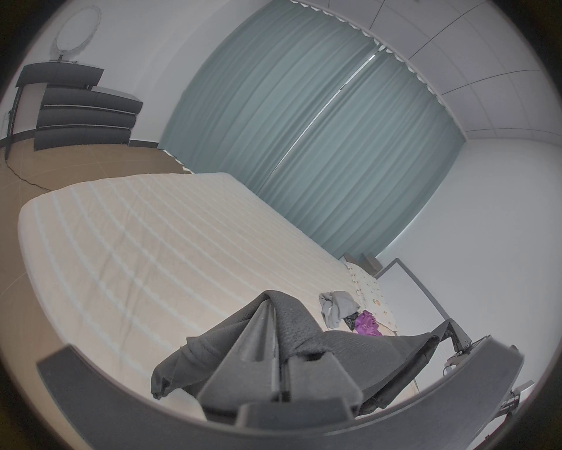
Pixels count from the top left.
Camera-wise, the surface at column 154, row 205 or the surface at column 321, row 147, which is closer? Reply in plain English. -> Pretty sure it's the surface at column 154, row 205.
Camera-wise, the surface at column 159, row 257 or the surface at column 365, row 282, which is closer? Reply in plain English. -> Pretty sure it's the surface at column 159, row 257.
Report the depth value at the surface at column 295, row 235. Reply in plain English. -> The surface at column 295, row 235 sits about 4.1 feet away.
